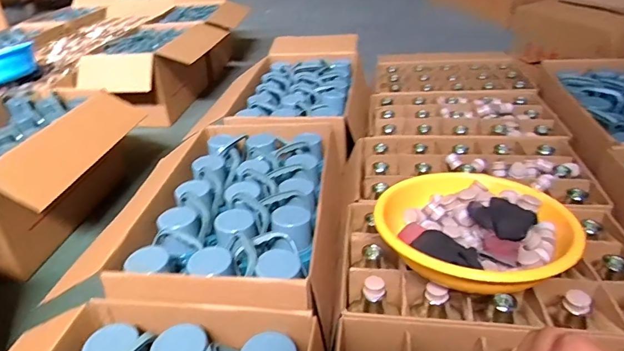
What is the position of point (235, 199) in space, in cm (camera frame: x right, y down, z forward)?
(-18.0, 5.6, 103.7)

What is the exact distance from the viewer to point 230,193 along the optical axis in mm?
1093

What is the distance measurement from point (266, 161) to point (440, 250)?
0.546m

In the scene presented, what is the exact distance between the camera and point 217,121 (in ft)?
4.689

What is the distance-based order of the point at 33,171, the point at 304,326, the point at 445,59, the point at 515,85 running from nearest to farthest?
the point at 304,326 → the point at 33,171 → the point at 515,85 → the point at 445,59

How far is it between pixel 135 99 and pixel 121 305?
60.20 inches

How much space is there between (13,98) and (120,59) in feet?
1.807

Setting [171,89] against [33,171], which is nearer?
[33,171]

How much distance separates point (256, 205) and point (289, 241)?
120mm

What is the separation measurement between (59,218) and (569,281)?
146.5cm

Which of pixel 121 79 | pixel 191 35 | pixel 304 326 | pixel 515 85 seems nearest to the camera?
pixel 304 326

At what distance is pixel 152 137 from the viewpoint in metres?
2.036

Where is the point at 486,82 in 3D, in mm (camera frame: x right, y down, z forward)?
(655, -349, 1674)

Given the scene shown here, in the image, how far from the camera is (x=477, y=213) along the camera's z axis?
865 mm

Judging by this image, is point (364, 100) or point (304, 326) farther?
point (364, 100)

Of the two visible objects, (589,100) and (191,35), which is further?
(191,35)

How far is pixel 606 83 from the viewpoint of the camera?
1.426 metres

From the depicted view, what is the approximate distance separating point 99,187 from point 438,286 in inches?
54.05

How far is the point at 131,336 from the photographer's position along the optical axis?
0.737 m

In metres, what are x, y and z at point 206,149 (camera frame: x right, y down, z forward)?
(-0.318, -0.079, 1.318)

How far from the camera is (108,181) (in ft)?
5.690

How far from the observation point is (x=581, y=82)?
1.455 metres

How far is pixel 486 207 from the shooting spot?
2.861ft
